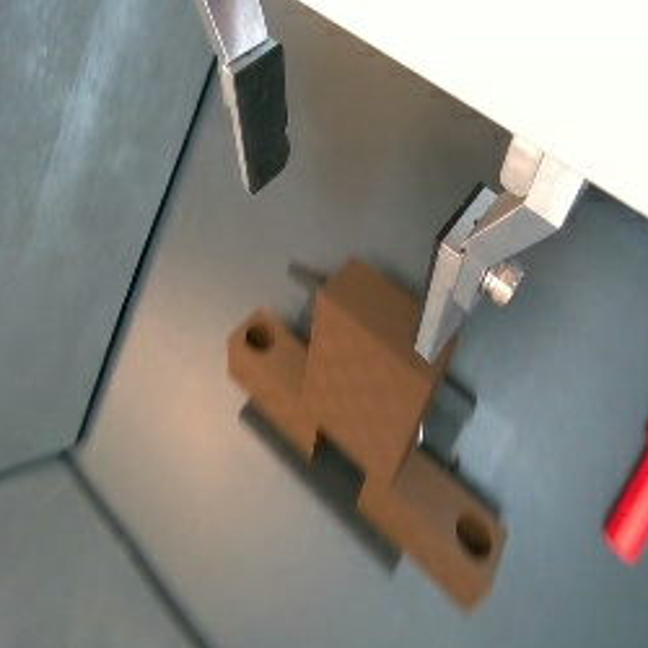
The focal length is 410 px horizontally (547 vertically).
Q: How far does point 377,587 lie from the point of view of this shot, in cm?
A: The depth is 27cm.
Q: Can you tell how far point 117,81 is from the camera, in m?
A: Depth: 0.30m.
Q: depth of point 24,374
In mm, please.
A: Looks like 332mm.
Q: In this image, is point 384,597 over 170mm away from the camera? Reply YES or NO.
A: YES
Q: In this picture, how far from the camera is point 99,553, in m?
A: It's about 0.33m away.
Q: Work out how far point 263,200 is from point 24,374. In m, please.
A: Around 0.23m.
